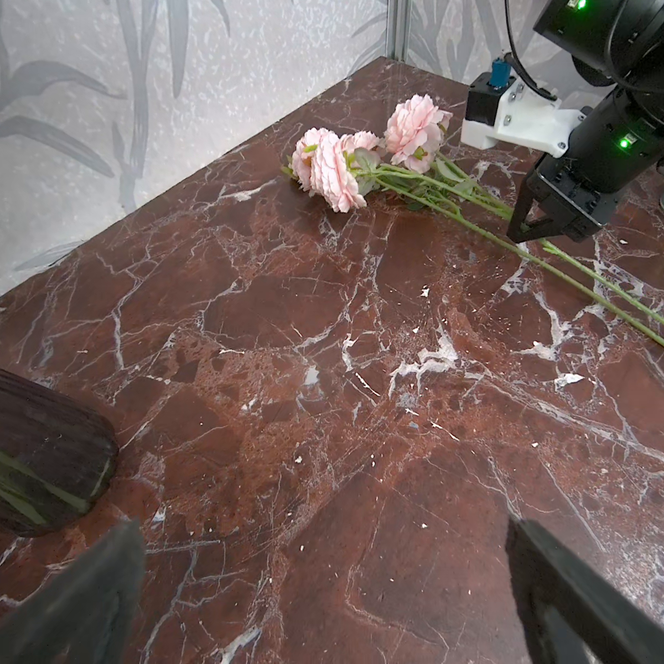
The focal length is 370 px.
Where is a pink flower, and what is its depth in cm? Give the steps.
Position in the image: (418, 123)
Edge pixels: (388, 121), (441, 141)
Apparent span = sqrt((441 - 388)^2 + (141 - 121)^2) = 57 px
Real span ≈ 6.5 cm
Depth = focal length * real span / apparent span = 370 * 6.5 / 57 = 42.2 cm
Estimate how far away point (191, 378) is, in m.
0.38
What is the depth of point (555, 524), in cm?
28.9
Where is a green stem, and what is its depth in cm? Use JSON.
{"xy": [455, 215], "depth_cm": 46.5}
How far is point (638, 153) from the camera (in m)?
0.26
